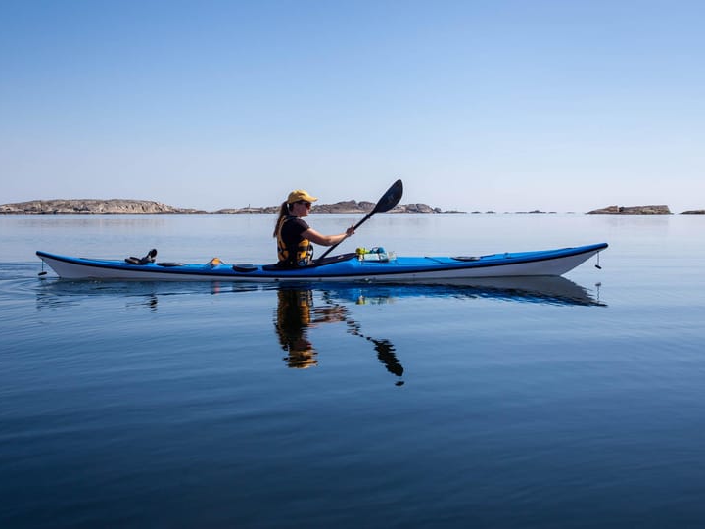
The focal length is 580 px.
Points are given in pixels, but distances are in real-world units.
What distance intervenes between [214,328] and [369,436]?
4.49m

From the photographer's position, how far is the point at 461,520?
300 centimetres

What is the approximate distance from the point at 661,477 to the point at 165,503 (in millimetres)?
2868

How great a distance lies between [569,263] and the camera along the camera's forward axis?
13062 mm

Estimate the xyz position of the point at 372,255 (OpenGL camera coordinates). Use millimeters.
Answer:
(433, 203, -12672)

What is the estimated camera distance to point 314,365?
19.8ft

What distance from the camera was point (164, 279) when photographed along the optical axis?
12482 millimetres

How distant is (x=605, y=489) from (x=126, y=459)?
9.47 feet

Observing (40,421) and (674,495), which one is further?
(40,421)

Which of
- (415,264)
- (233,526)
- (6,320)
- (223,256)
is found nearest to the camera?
(233,526)

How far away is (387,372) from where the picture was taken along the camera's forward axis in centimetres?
583

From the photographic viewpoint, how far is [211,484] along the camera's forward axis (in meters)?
3.29

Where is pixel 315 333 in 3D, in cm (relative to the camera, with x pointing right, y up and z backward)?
(-50, -93, -775)

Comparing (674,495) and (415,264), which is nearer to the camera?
(674,495)

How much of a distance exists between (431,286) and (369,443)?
8.53 metres

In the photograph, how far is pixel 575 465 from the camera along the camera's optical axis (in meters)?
3.64

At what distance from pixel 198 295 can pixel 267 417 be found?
7225 mm

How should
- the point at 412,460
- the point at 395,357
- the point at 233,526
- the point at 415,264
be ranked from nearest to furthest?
the point at 233,526 < the point at 412,460 < the point at 395,357 < the point at 415,264

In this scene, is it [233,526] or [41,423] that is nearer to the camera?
[233,526]

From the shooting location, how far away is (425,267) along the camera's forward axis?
1240cm

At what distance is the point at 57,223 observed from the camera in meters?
64.3

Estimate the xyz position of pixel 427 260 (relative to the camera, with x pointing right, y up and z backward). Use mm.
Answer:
(1638, 96, -12758)

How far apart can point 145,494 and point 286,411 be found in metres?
1.51
